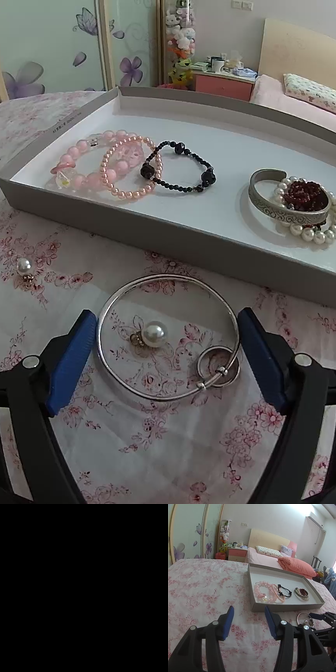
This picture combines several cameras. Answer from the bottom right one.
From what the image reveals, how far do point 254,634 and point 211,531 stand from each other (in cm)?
191.8

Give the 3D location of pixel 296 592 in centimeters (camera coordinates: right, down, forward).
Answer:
(17.4, 1.8, 27.7)

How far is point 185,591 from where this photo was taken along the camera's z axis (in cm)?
17.4

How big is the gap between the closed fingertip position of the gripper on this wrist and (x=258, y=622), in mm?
59

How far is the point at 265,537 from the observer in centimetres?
180.0

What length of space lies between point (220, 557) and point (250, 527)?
113.9 centimetres

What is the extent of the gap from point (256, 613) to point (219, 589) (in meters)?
0.123

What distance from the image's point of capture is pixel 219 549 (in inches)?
70.66

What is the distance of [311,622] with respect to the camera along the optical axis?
18.6cm

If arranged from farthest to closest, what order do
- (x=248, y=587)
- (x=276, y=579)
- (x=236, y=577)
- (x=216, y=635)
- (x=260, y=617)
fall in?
(x=276, y=579), (x=236, y=577), (x=248, y=587), (x=260, y=617), (x=216, y=635)

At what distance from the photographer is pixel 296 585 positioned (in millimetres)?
339

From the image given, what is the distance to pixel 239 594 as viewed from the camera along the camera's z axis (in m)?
0.219

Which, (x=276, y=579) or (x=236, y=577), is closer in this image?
(x=236, y=577)

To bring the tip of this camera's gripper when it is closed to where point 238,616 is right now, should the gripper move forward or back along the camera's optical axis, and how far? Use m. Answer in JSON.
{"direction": "forward", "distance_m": 0.037}

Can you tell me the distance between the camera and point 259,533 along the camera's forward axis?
5.708 ft

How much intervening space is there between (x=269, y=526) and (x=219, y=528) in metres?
1.327

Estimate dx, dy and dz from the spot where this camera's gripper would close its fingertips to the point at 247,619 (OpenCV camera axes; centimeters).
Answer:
(-0.5, 3.4, 3.7)

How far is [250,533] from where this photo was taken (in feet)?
5.644

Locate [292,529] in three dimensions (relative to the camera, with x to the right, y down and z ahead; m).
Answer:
(1.259, -1.771, 1.672)

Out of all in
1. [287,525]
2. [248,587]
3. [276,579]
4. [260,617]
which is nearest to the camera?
[260,617]

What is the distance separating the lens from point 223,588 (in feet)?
0.732

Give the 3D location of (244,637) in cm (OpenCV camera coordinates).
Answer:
(-1.5, 9.7, 13.3)

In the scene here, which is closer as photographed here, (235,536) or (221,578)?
(221,578)

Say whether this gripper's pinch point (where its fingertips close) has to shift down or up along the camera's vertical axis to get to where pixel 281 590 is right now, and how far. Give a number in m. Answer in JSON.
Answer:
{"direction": "up", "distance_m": 0.025}

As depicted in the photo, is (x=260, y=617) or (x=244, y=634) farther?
(x=260, y=617)

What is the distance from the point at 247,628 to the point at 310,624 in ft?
0.652

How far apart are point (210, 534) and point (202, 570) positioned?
1594 millimetres
